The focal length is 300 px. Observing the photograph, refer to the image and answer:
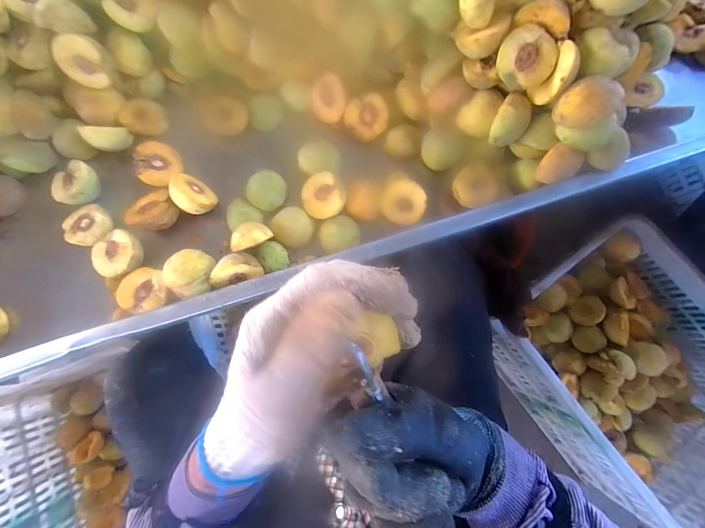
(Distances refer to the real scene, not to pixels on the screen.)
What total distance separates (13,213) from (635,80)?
92.5 centimetres

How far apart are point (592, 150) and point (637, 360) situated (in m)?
0.43

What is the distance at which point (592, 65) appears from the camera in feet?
1.12

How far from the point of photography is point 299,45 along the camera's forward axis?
0.42 metres

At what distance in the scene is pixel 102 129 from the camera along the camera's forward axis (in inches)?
16.46

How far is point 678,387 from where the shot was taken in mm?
636

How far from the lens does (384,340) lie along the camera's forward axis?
0.17 m

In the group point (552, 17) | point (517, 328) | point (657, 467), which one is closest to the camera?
point (552, 17)

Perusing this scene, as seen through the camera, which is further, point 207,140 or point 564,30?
point 207,140

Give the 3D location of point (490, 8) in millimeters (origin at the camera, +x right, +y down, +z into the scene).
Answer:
(151, -280, 329)

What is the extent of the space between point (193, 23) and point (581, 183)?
1.880ft

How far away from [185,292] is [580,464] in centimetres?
87.9

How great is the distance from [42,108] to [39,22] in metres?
0.12

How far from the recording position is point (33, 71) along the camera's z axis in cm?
40.4

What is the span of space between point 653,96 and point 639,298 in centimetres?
36.5

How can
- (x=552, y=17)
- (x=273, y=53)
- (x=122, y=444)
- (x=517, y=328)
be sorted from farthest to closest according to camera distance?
1. (x=517, y=328)
2. (x=273, y=53)
3. (x=122, y=444)
4. (x=552, y=17)

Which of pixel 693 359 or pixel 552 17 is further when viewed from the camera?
pixel 693 359

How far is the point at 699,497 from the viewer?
21.79 inches

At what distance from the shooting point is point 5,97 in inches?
15.72

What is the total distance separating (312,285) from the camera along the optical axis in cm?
14.3

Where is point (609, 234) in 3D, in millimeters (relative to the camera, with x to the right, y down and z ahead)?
(466, -53, 546)

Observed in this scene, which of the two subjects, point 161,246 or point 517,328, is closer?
point 161,246

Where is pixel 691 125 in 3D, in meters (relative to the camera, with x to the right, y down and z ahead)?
(0.523, -0.214, 0.463)
